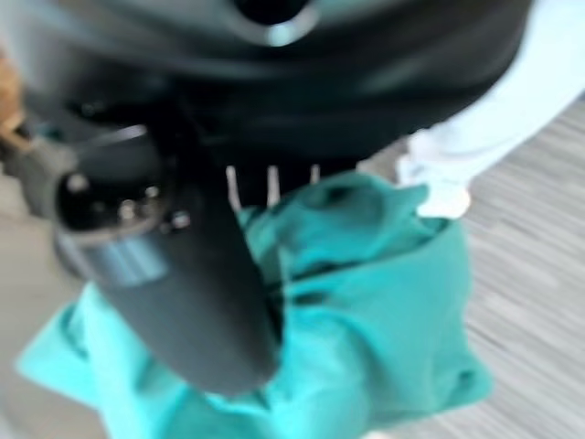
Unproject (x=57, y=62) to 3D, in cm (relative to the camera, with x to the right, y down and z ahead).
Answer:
(-4.0, -2.9, 4.7)

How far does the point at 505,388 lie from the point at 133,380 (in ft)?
2.58

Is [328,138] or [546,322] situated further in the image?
[546,322]

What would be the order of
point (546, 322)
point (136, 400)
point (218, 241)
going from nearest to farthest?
point (218, 241), point (136, 400), point (546, 322)

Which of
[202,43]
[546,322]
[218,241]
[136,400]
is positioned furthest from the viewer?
[546,322]

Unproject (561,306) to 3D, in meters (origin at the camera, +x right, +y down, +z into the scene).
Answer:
(0.620, 0.179, 0.629)

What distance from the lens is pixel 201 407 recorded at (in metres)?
0.10

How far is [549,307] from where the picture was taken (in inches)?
25.02

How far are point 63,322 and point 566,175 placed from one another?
1050 mm

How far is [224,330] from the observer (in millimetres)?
69

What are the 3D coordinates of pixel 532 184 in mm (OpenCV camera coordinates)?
(654, -121, 748)

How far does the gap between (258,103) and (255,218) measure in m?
0.06

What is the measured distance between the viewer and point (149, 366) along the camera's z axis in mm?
92

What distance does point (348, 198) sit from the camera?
0.10 metres

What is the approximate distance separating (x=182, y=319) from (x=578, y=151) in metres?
1.08

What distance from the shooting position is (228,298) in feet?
0.22

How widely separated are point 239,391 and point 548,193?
960 millimetres

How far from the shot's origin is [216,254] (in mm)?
64

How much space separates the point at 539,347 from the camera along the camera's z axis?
612mm

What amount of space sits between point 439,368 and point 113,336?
131mm

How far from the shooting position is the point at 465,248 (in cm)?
10.7

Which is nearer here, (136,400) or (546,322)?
(136,400)

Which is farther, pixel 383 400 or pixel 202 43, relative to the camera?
pixel 383 400
